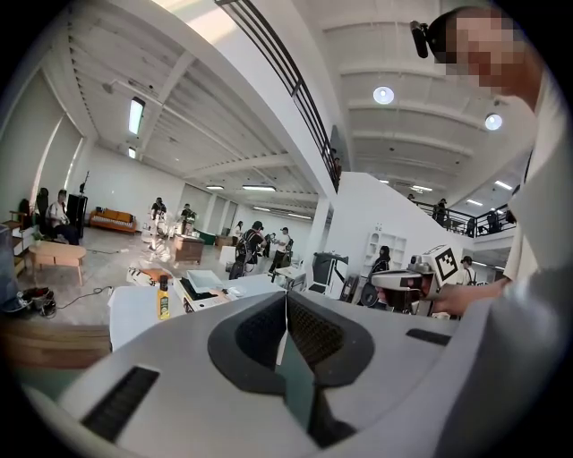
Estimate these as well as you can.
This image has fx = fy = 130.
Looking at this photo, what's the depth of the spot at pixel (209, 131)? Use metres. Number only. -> 1.931
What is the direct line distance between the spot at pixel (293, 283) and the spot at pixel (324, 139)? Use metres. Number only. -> 3.212
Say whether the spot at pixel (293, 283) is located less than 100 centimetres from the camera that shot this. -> nope
